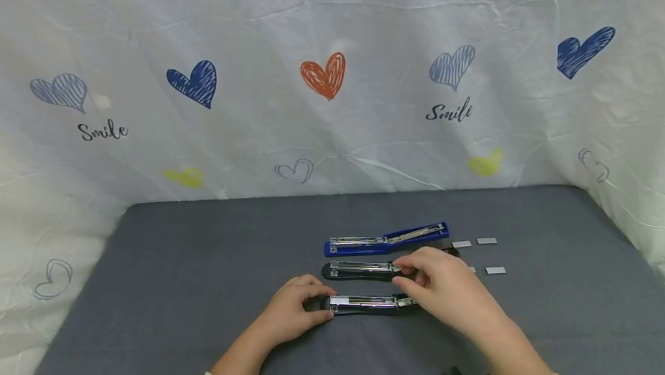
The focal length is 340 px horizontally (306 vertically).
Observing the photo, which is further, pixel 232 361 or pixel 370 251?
pixel 370 251

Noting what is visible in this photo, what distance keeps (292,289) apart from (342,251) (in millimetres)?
140

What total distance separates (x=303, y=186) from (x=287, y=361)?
1.211ft

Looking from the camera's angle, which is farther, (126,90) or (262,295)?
(262,295)

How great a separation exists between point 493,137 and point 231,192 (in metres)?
0.546

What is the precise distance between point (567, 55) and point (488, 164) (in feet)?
0.768

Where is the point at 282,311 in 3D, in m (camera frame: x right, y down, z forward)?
(-0.074, 0.199, 0.493)

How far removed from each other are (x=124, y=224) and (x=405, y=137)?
0.623 meters

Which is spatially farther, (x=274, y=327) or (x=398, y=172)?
(x=398, y=172)

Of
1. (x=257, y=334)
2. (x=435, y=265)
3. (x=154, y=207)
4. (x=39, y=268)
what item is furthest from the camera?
(x=154, y=207)

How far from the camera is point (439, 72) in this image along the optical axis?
0.512 metres

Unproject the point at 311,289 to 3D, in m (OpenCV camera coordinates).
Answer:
(-0.034, 0.178, 0.538)

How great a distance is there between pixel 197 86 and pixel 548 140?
0.614 metres

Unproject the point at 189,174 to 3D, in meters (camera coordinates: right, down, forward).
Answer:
(-0.290, -0.029, 0.676)

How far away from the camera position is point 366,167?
678 mm

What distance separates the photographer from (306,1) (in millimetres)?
436

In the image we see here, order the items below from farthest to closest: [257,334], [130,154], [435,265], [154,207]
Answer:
[154,207] → [130,154] → [257,334] → [435,265]

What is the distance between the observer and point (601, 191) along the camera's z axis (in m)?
0.667

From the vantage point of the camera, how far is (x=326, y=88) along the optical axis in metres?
0.531

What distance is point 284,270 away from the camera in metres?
0.619

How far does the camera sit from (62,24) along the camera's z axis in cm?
42.4

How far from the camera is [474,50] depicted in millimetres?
515

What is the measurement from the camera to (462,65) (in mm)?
525
